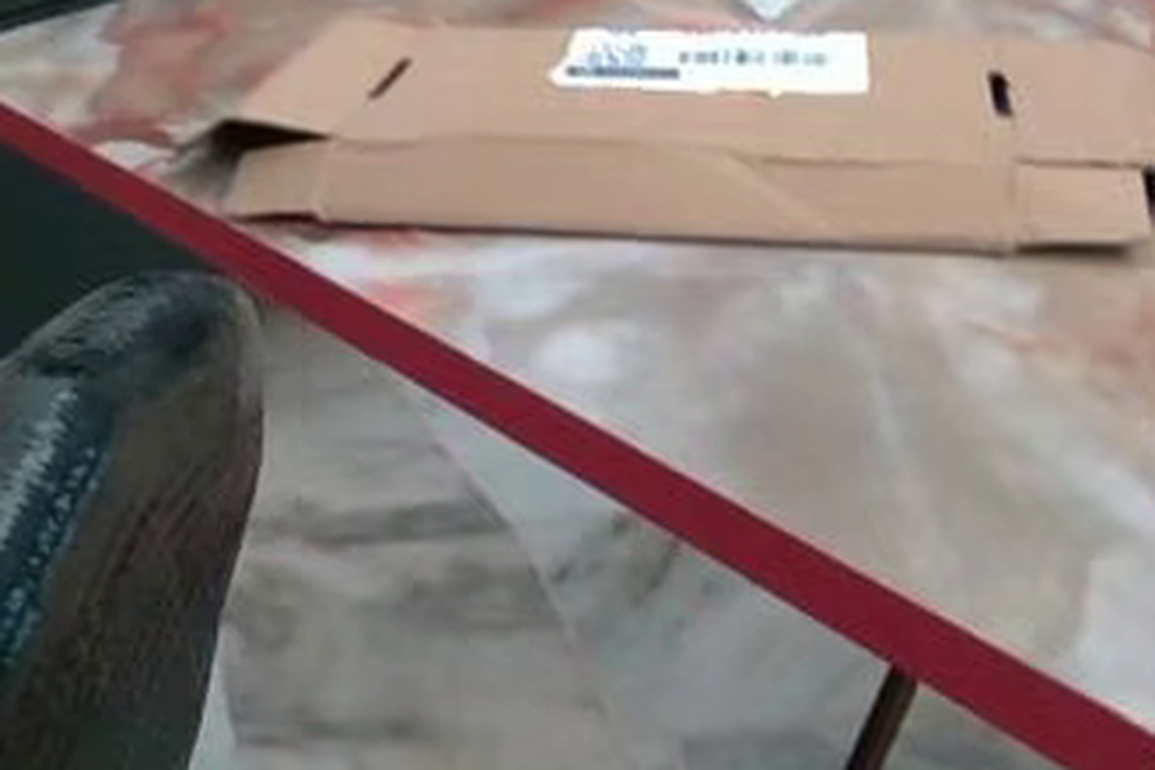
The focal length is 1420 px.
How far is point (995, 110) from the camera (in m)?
0.42
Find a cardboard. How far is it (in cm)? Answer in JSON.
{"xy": [442, 127], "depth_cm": 42.9}
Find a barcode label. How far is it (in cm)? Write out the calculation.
Position in the image: (701, 64)
Endpoints: (565, 58), (866, 66)
Apparent size = √((866 - 565)² + (66 - 58)²) = 301 px
Actual size ≈ 9.9 cm
Distance from the camera = focal length · actual size / apparent size = 1420 · 9.9 / 301 = 46.7 cm
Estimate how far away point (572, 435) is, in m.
0.32
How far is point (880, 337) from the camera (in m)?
0.33
